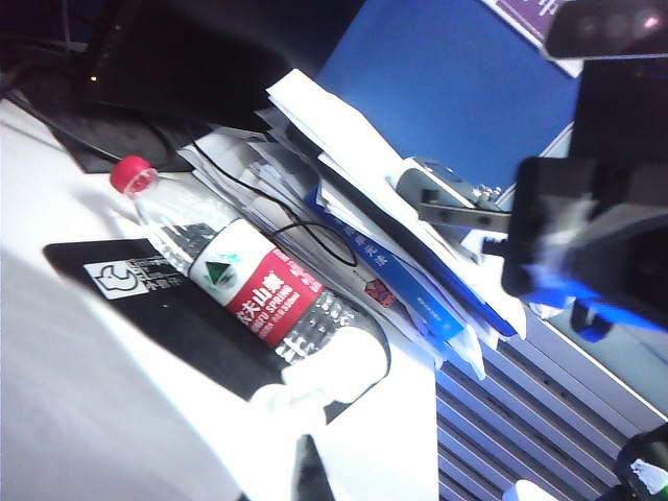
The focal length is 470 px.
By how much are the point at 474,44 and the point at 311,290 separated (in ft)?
1.507

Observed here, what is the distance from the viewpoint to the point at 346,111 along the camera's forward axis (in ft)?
2.131

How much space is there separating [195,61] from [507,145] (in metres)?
0.429

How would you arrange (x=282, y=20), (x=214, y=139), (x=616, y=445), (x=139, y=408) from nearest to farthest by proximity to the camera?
1. (x=139, y=408)
2. (x=282, y=20)
3. (x=214, y=139)
4. (x=616, y=445)

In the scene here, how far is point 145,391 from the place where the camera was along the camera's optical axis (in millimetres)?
280

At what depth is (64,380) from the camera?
0.254 meters

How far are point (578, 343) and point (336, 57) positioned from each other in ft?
2.075

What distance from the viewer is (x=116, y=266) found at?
1.124 feet

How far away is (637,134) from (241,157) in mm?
486

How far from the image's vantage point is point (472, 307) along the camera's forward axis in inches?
20.74

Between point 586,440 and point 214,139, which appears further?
point 586,440

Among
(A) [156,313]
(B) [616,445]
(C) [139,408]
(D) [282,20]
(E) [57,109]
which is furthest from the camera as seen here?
(B) [616,445]

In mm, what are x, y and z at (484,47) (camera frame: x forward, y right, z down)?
(637, 190, -274)

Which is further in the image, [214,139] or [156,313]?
[214,139]

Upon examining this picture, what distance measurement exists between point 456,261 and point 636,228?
0.381 metres

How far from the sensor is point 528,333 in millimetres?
845

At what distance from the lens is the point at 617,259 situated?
0.154 m

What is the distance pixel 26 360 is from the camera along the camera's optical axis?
25.0 cm

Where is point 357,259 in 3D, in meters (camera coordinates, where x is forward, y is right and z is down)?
(0.542, 0.017, 0.009)

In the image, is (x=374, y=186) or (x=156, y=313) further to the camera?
(x=374, y=186)

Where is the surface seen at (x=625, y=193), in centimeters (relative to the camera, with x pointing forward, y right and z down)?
(17.1, 10.2, -2.1)

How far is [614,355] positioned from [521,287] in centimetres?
76.3

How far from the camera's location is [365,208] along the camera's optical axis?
0.523 m
